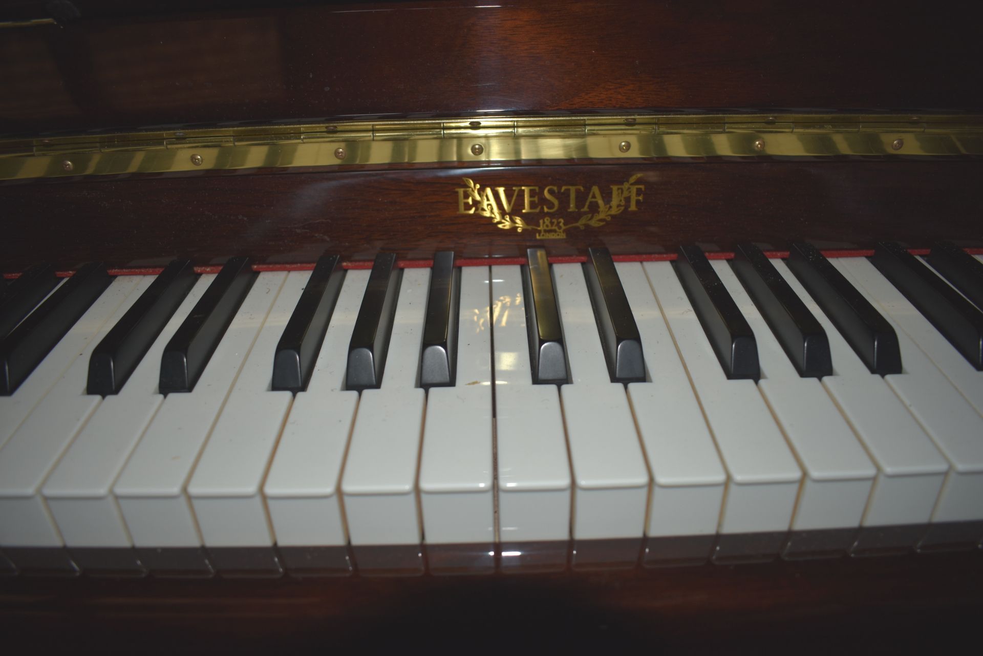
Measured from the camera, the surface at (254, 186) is 28 centimeters away.
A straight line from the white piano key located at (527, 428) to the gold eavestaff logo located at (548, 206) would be 10 centimeters long.
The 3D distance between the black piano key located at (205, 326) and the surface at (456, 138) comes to 12 centimeters.
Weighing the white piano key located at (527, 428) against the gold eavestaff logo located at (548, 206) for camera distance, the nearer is the white piano key.
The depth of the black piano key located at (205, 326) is 25 centimeters.
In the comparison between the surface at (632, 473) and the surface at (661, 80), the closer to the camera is the surface at (632, 473).
